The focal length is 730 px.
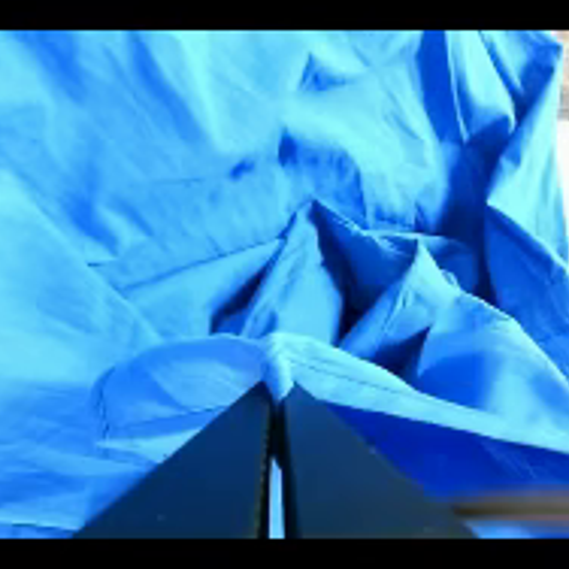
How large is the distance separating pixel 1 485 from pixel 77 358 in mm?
53

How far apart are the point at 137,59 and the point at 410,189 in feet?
0.69

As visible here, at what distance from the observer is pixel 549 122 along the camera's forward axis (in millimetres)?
493

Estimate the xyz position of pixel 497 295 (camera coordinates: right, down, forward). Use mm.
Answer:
(139, 7, 480)

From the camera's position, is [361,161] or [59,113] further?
[361,161]

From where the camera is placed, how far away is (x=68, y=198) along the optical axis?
10.61 inches

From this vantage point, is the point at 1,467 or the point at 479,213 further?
the point at 479,213

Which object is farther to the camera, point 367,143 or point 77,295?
point 367,143

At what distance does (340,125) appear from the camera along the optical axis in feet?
1.21

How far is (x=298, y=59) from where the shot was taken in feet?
1.06

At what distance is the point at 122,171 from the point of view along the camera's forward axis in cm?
28.3

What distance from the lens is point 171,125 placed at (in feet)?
0.95

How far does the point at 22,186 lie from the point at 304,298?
15.7cm

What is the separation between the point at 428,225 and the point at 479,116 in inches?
2.89

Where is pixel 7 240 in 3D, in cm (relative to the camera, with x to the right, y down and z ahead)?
(-9.7, -1.5, 25.0)

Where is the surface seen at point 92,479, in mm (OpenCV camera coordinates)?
(-72, 73, 268)

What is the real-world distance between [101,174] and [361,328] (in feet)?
0.53

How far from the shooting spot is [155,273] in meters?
0.31

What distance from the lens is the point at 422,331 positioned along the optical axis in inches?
15.36

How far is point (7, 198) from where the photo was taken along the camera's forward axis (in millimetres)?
249
